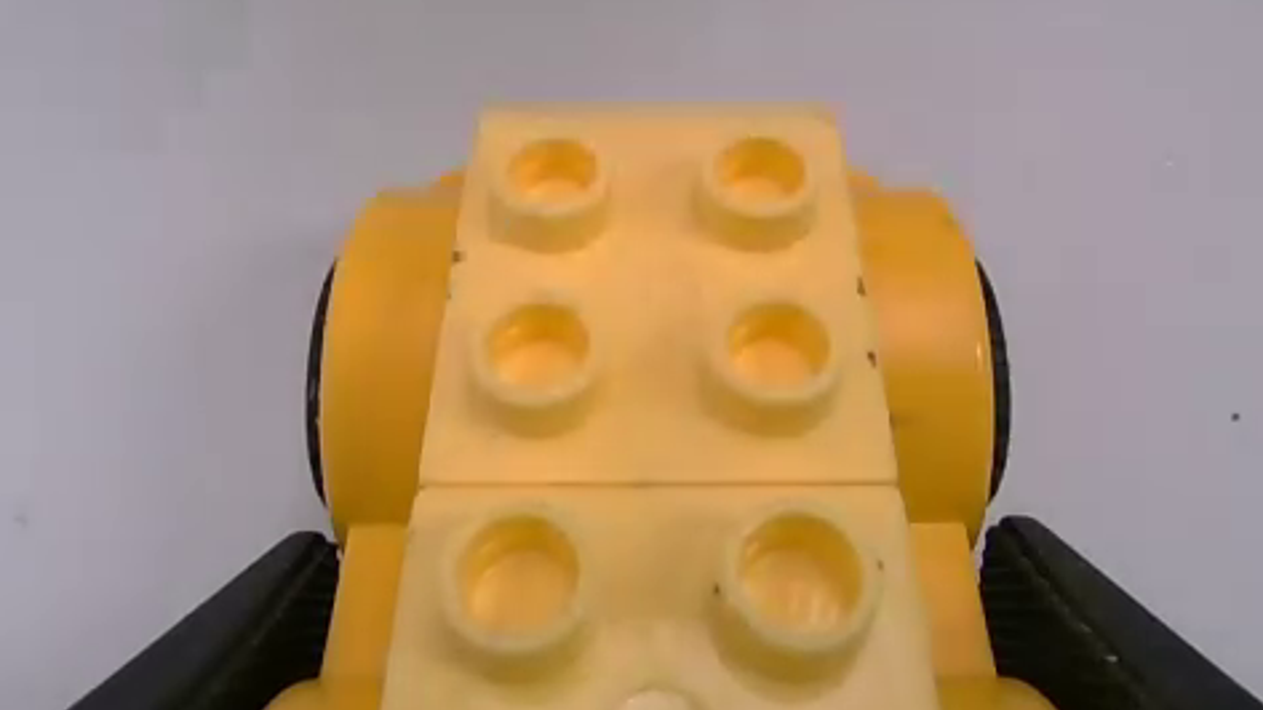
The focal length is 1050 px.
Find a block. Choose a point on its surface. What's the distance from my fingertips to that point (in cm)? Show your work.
Where the fingertips would meet: at (661, 585), depth ≈ 9.5 cm
Block: at (628, 663), depth ≈ 6.1 cm
Ahead = object depth - fingertip depth = 6.1 - 9.5 = -3.4 cm
Right of the fingertips ≈ -0.2 cm
Down from the fingertips ≈ -0.7 cm
Total distance = √(ahead² + right² + down²) = √((-3.4)² + (-0.2)² + (-0.7)²) = 3.5 cm
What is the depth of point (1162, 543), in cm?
10.8
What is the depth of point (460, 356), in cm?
7.5
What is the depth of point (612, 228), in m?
0.082
